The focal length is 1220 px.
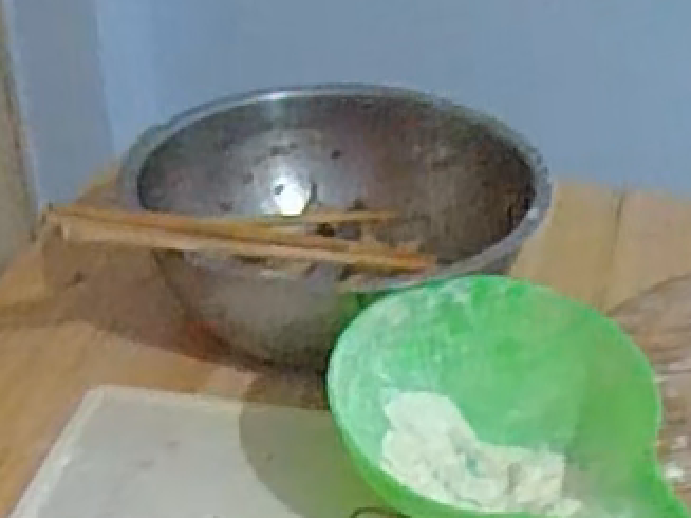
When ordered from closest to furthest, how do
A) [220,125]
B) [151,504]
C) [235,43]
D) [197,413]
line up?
1. [151,504]
2. [197,413]
3. [220,125]
4. [235,43]

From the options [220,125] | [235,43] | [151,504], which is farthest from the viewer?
[235,43]

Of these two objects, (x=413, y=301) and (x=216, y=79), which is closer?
(x=413, y=301)

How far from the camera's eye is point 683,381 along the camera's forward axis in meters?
0.62

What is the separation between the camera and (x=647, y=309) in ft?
2.26

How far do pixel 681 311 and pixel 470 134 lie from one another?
0.554 ft

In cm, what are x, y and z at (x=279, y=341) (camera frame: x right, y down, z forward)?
(-3.5, 4.5, 65.8)

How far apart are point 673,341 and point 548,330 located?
106 millimetres

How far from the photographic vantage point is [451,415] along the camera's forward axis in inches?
23.41

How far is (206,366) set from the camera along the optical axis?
2.110ft

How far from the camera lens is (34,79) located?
3.954ft

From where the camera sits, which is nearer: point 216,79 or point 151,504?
point 151,504

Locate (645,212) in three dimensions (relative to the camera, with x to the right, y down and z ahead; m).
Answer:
(0.194, -0.030, 0.792)

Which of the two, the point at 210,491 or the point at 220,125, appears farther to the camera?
the point at 220,125

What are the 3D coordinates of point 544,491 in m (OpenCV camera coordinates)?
(0.091, 0.106, 0.551)

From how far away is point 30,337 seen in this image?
2.232ft

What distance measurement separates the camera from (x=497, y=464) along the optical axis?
575 mm

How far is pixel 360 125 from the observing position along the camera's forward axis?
76.0 centimetres

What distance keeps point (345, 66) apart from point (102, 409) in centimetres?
65.1

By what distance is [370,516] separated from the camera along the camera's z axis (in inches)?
21.86

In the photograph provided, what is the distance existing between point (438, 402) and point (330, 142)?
22.4 centimetres

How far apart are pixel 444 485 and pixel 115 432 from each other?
16.4cm

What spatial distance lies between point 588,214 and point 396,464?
0.28 metres
